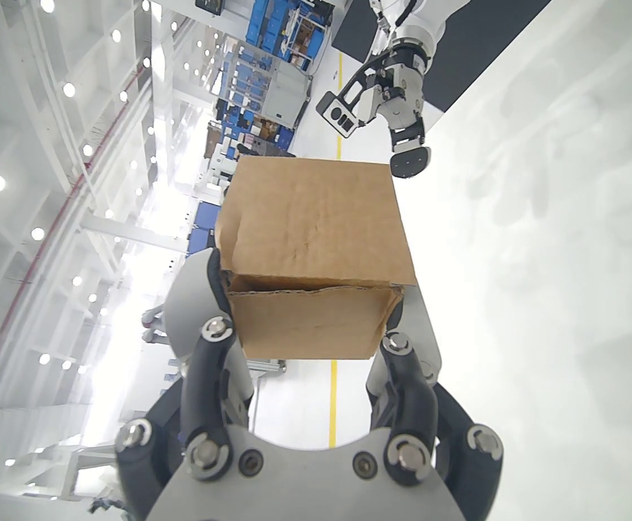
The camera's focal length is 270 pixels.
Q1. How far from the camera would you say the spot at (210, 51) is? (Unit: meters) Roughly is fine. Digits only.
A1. 7.2

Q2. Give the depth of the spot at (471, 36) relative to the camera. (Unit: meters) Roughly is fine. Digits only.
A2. 1.0

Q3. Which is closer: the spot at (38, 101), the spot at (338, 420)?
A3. spot at (338, 420)

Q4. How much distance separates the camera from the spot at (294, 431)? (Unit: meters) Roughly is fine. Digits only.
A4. 2.5

